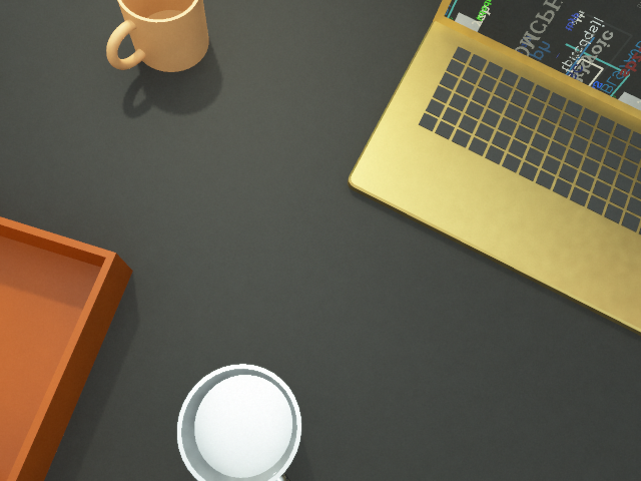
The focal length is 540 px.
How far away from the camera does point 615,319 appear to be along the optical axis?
1.690 ft

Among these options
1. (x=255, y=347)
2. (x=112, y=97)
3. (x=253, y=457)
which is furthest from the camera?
(x=112, y=97)

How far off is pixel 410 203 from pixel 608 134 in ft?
0.778

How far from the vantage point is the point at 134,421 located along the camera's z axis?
456 millimetres

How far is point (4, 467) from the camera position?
0.434 m

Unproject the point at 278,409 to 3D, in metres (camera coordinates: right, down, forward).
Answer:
(-0.036, 0.146, 0.466)

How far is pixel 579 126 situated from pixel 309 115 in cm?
28.7

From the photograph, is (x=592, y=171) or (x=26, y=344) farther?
(x=592, y=171)

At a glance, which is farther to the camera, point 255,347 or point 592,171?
point 592,171

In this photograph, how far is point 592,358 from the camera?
0.512m

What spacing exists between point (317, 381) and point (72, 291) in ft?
0.765

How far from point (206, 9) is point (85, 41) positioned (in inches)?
5.18

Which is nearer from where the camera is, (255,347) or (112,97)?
(255,347)

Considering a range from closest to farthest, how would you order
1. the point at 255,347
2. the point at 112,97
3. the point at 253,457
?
the point at 253,457 → the point at 255,347 → the point at 112,97

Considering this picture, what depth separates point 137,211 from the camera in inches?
20.15

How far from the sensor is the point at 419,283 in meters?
0.517

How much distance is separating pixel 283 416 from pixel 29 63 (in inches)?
17.00

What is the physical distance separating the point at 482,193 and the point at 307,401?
0.264 m

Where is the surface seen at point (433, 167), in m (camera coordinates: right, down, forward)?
(0.113, -0.073, 0.543)

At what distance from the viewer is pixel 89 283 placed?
0.484 metres

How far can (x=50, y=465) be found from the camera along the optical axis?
440 millimetres

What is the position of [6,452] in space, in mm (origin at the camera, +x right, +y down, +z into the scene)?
(-254, 172, 437)

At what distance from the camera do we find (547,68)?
58.7 cm
